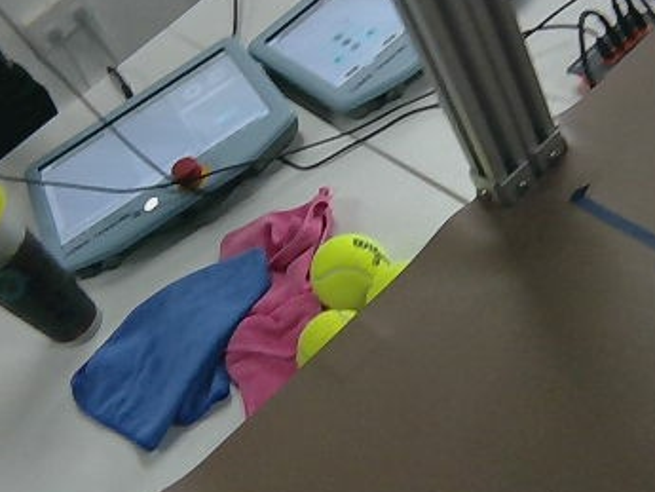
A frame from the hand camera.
Measured from the camera, the surface at (188, 289) is 83.5 centimetres away.
The distance from the camera to the surface at (124, 422) is 77.3 centimetres.
Taking depth into account, the surface at (14, 447) and the surface at (610, 247) are 57.1 centimetres apart.
For the surface at (610, 247) versus the surface at (12, 378), the deeper object is the surface at (12, 378).
The surface at (454, 437) and the surface at (14, 447) differ in depth, and the closer of them is the surface at (454, 437).
The surface at (420, 173) lies at roughly 84.8 centimetres from the camera.
